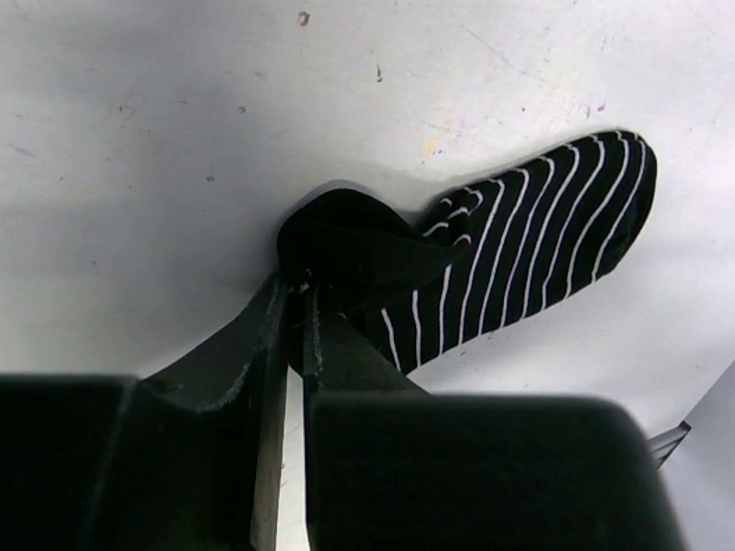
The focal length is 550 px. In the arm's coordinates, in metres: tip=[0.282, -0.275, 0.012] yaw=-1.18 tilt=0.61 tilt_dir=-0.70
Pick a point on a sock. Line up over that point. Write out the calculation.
Sock: pixel (525, 237)
Going straight down, the gripper lands at: (289, 273)
Error right in the picture: about 0.086 m
Error up in the picture: about -0.013 m (measured parallel to the ground, though from here the point appears above the landing spot)
Picture right, in the arm's axes = (cos(yaw), sin(yaw)) = (cos(-1.18), sin(-1.18)) = (0.381, -0.925)
Picture up, in the arm's axes = (-sin(yaw), cos(yaw)) = (0.925, 0.381)
Move = error right * picture right + error up * picture up = 0.086 * (0.381, -0.925) + (-0.013) * (0.925, 0.381) = (0.021, -0.085) m
Goal = tip + move = (0.282, -0.275) + (0.021, -0.085) = (0.303, -0.360) m
Length of the move = sqrt(0.021^2 + (-0.085)^2) = 0.088 m
Lined up already (within 0.02 m)? 0.088 >= 0.02, so no
